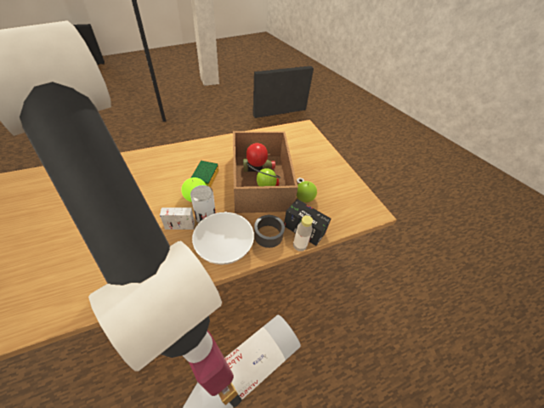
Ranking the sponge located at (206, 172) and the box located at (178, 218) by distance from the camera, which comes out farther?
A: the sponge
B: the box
A
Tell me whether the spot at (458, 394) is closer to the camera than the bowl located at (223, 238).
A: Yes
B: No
B
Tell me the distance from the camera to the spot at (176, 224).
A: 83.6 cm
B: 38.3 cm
A
